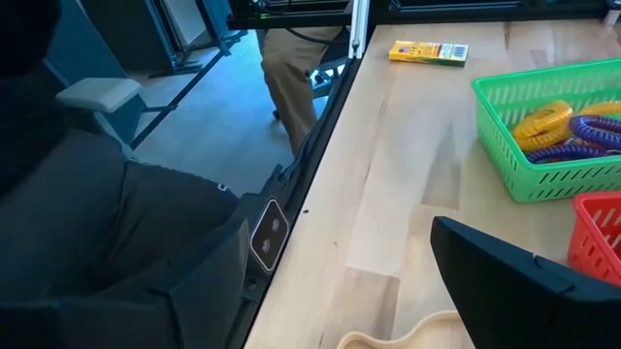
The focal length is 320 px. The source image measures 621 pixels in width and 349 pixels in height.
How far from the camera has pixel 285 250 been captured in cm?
25.9

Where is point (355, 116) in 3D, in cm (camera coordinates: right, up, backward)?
(4.5, 6.6, -36.3)

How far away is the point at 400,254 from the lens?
0.241 metres

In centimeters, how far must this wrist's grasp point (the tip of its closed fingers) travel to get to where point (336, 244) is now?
15.1

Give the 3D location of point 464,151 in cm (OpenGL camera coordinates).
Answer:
(14.2, 2.1, -30.1)

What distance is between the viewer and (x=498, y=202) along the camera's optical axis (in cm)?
25.7

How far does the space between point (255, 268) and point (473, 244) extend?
175 mm

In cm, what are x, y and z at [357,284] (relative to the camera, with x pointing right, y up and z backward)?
(3.0, -8.1, -23.1)

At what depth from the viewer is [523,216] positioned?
0.245m

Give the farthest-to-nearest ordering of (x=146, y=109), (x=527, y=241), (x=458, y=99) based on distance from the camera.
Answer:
(x=146, y=109) → (x=458, y=99) → (x=527, y=241)

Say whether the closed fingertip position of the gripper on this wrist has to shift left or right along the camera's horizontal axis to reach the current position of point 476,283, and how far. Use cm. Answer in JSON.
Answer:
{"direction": "right", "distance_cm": 3.1}

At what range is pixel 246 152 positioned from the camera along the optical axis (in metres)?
1.656

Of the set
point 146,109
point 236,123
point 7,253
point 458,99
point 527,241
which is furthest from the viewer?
point 146,109

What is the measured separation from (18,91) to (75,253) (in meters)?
0.257

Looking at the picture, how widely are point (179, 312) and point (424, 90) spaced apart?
0.373 m

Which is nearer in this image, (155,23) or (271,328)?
(271,328)

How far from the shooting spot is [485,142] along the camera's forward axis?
0.291 meters

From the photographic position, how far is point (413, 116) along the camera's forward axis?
1.138 feet

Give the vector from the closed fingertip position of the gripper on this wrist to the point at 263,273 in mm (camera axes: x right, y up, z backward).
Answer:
(-50, -55, -123)

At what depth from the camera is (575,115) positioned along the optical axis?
0.255 meters

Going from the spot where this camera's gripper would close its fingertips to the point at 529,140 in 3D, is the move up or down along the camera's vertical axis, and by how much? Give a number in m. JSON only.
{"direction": "up", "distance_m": 0.047}

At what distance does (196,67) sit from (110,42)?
0.656 meters

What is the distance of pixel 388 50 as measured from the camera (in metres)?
0.451

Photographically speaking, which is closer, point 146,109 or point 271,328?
point 271,328

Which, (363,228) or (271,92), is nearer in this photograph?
(363,228)

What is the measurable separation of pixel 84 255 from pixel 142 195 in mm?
133

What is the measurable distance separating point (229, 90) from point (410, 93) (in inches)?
76.64
